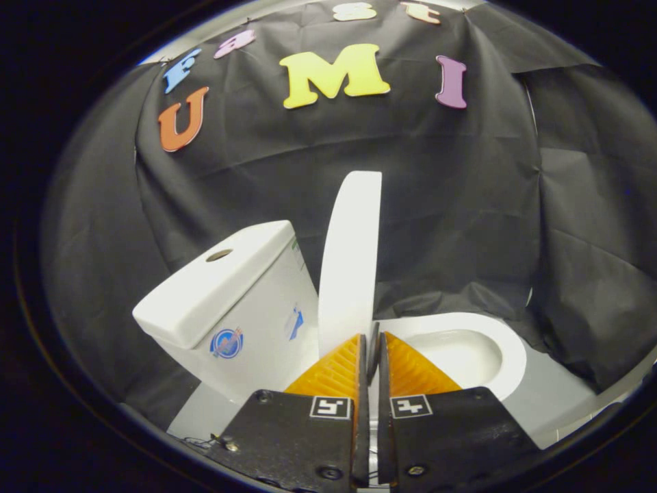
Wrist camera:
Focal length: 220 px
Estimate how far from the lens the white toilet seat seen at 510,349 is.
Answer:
31.4 cm
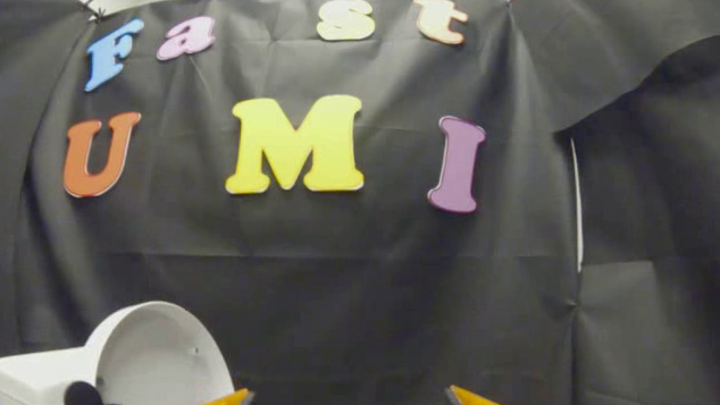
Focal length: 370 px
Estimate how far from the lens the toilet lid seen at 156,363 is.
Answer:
42.3 cm
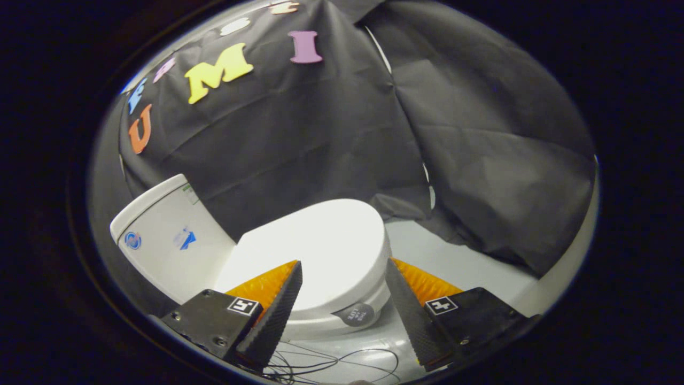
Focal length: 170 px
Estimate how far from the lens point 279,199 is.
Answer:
98.5 cm
